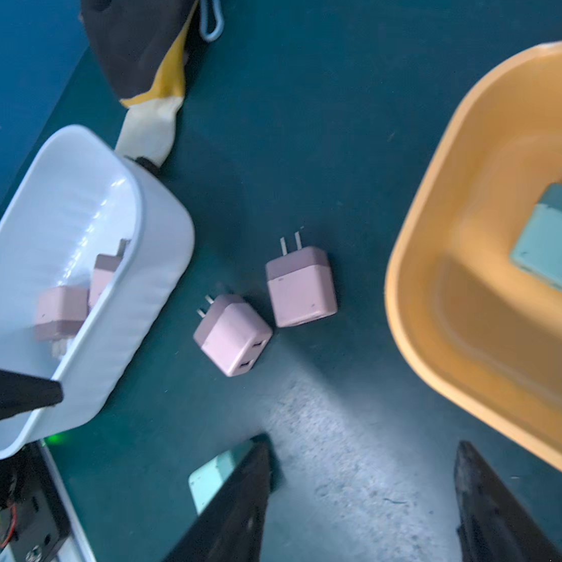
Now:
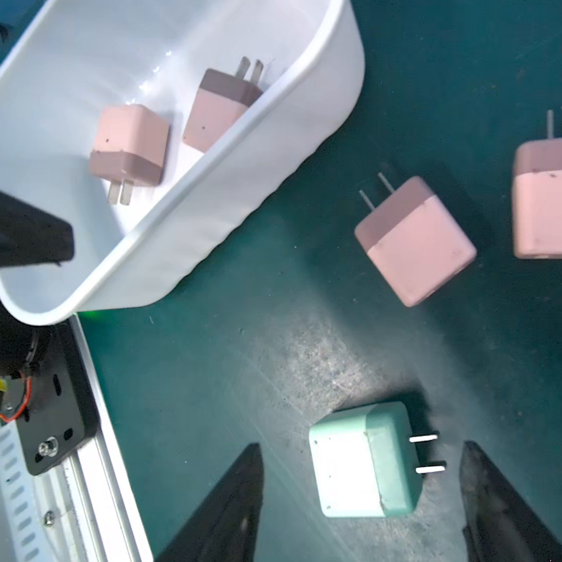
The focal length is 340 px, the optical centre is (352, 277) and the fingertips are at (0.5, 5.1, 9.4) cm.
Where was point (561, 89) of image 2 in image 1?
[293, 221]
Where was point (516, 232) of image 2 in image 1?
[275, 314]
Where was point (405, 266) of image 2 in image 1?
[223, 351]
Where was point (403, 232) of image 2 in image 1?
[217, 330]
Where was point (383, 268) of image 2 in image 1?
[212, 356]
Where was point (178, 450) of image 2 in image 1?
[126, 524]
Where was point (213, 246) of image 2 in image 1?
[124, 367]
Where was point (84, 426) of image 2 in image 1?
[58, 529]
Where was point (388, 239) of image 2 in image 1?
[211, 336]
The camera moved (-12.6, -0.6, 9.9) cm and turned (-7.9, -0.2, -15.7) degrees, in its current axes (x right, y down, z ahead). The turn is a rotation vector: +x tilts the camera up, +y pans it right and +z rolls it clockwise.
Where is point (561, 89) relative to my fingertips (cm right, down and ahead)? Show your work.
Same point in image 1: (293, 221)
Lens distortion: small
With the camera's turn undone = (293, 221) rotated by (7.9, 0.2, 15.7) degrees = (317, 158)
Disparity in x = 317 - 561 = -244 px
Pixels from centre = 317 - 352 = -35 px
Depth = (focal length · move right - pixels from centre · move ahead) / disparity = (340 · (-12.6) - (-35) · 9.9) / (-244) = (-4284 - (-346.5)) / (-244) = -3937.5 / (-244) = 16.1 cm
Right of the camera ≈ 9.9 cm
Down from the camera ≈ -8.3 cm
From the fingertips = (right, down, depth) - fingertips = (9.9, -8.3, 16.1) - (0.5, 5.1, 9.4) = (9.4, -13.4, 6.7) cm
Is that point where the fingertips would close? no
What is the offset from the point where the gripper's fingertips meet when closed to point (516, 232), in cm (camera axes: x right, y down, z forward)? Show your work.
Same point in image 1: (275, 314)
Lens distortion: small
With the camera's turn undone = (275, 314) rotated by (7.9, 0.2, 15.7) degrees = (276, 246)
Disparity in x = 276 - 516 = -240 px
Pixels from centre = 276 - 352 = -76 px
Depth = (focal length · move right - pixels from centre · move ahead) / disparity = (340 · (-12.6) - (-76) · 9.9) / (-240) = (-4284 - (-752.4)) / (-240) = -3531.6 / (-240) = 14.7 cm
Right of the camera = (x - centre x) · depth / focal length = (516 - 352) · 14.7 / 340 = 7.1 cm
Down from the camera = (y - centre y) · depth / focal length = (232 - 277) · 14.7 / 340 = -1.9 cm
From the fingertips = (right, down, depth) - fingertips = (7.1, -1.9, 14.7) - (0.5, 5.1, 9.4) = (6.6, -7.0, 5.3) cm
Is that point where the fingertips would close? no
